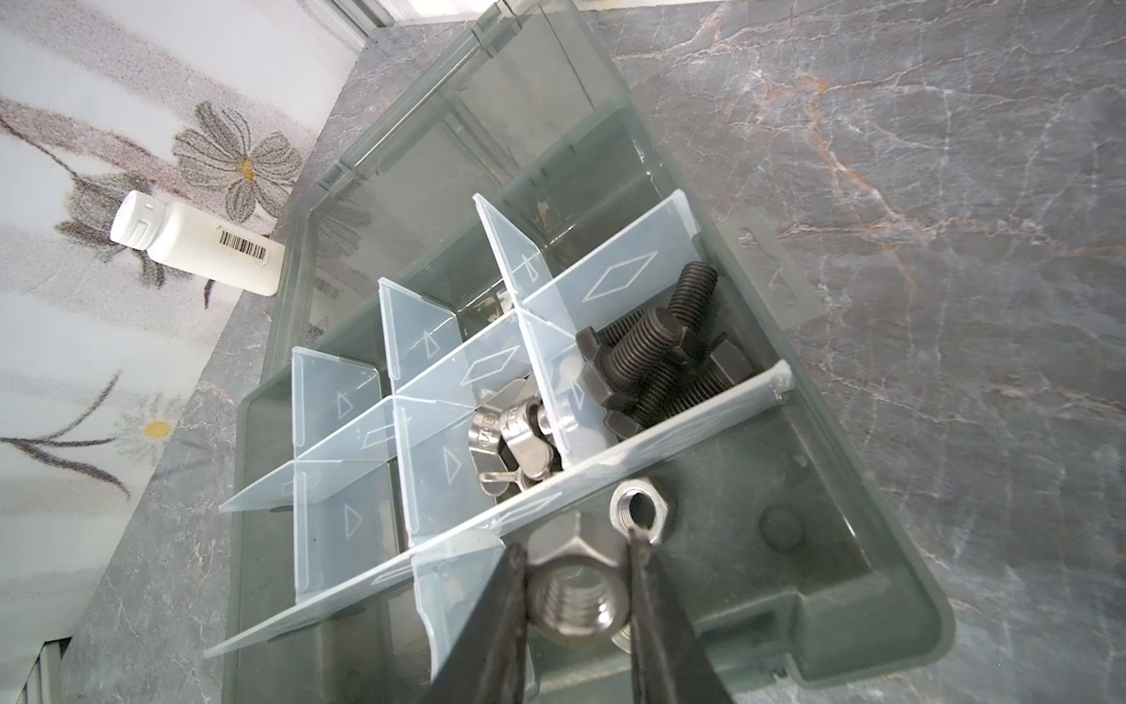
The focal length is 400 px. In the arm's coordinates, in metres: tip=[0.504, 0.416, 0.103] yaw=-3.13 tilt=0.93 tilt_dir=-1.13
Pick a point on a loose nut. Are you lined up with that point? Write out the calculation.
Loose nut: at (641, 509)
Going straight down, the gripper lands at: (573, 565)
Offset right in the image ≈ -0.011 m (as if seen from straight overhead; perspective puts the point's pixel right of the landing spot)
Offset up in the image ≈ 0.009 m
Image right, in the arm's axes = (cos(yaw), sin(yaw)) = (cos(-3.13), sin(-3.13)) = (-1.000, -0.012)
Image up, in the arm's axes = (-sin(yaw), cos(yaw)) = (0.012, -1.000)
Move = offset right × image right + offset up × image up = -0.011 × (-1.000, -0.012) + 0.009 × (0.012, -1.000) = (0.011, -0.009) m
New position = tip + move = (0.504, 0.416) + (0.011, -0.009) = (0.515, 0.407) m
Length of the move = √(0.011² + (-0.009)²) = 0.014 m
Lined up (within 0.02 m)? 0.014 < 0.02, so yes
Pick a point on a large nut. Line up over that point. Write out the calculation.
Large nut: at (572, 600)
Going straight down, the gripper lands at: (573, 565)
Offset right in the image ≈ 0.001 m
Offset up in the image ≈ -0.006 m
Image right, in the arm's axes = (cos(yaw), sin(yaw)) = (cos(-3.13), sin(-3.13)) = (-1.000, -0.012)
Image up, in the arm's axes = (-sin(yaw), cos(yaw)) = (0.012, -1.000)
Move = offset right × image right + offset up × image up = 0.001 × (-1.000, -0.012) + (-0.006) × (0.012, -1.000) = (-0.001, 0.006) m
New position = tip + move = (0.504, 0.416) + (-0.001, 0.006) = (0.503, 0.422) m
Length of the move = √((-0.001)² + 0.006²) = 0.006 m
Lined up already (within 0.02 m)? 0.006 < 0.02, so yes
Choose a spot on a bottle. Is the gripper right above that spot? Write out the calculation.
Bottle: at (195, 244)
Going straight down, the gripper lands at: (573, 565)
Offset right in the image ≈ -0.348 m
Offset up in the image ≈ 0.192 m
Image right, in the arm's axes = (cos(yaw), sin(yaw)) = (cos(-3.13), sin(-3.13)) = (-1.000, -0.012)
Image up, in the arm's axes = (-sin(yaw), cos(yaw)) = (0.012, -1.000)
Move = offset right × image right + offset up × image up = -0.348 × (-1.000, -0.012) + 0.192 × (0.012, -1.000) = (0.350, -0.188) m
New position = tip + move = (0.504, 0.416) + (0.350, -0.188) = (0.854, 0.228) m
Length of the move = √(0.350² + (-0.188)²) = 0.397 m
Lined up (within 0.02 m)? 0.397 ≥ 0.02, so no
